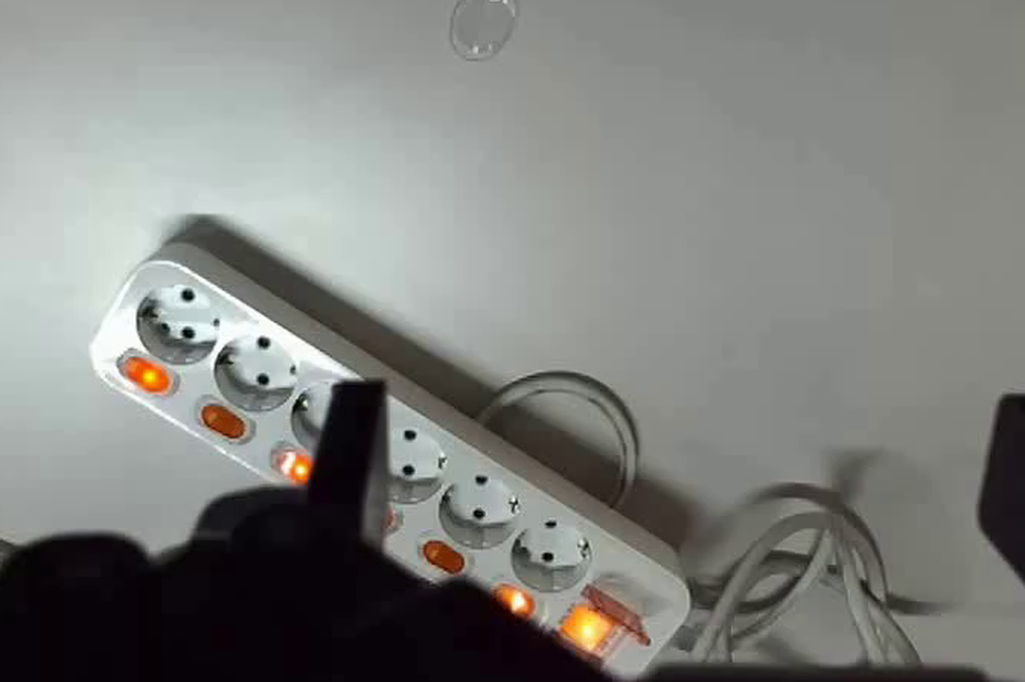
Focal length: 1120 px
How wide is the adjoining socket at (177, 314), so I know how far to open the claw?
1.4 in.
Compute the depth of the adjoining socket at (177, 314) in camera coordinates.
20.9 in.
